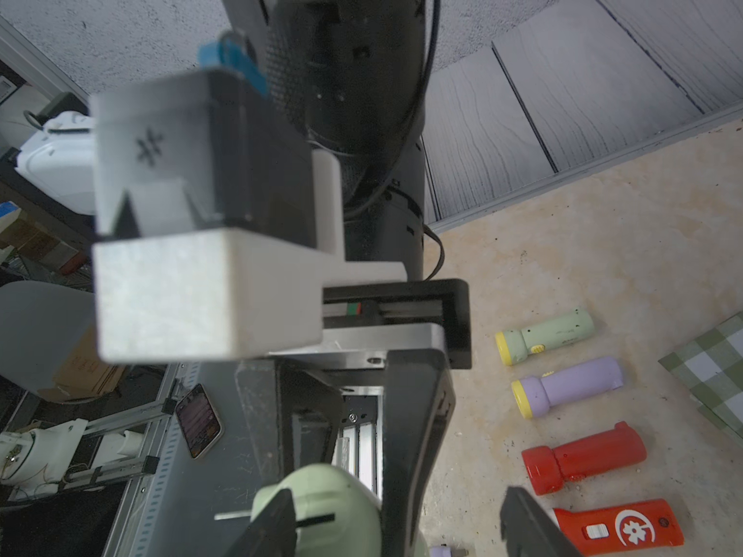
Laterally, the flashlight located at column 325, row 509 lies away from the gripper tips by 23 millimeters to the left.
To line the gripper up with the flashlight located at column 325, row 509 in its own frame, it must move 4 millimeters down.
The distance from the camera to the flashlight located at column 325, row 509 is 96 millimeters.
